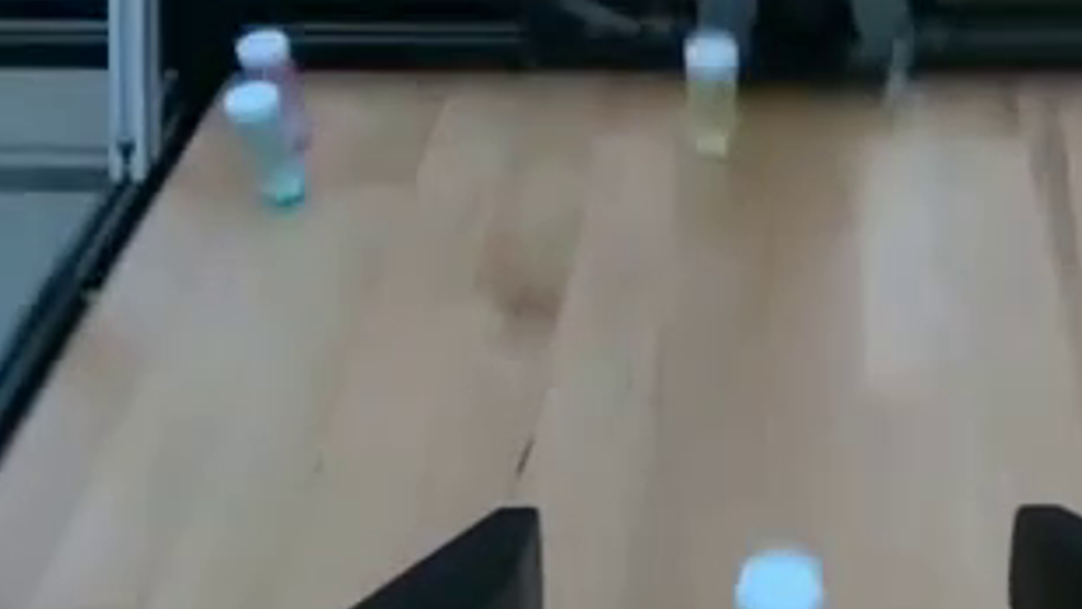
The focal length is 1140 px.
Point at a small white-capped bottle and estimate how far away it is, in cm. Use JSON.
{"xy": [250, 106], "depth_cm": 57.5}
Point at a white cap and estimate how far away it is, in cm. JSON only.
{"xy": [779, 586], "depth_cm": 36.8}
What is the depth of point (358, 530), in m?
0.464
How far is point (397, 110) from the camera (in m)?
0.665
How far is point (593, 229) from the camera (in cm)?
58.5
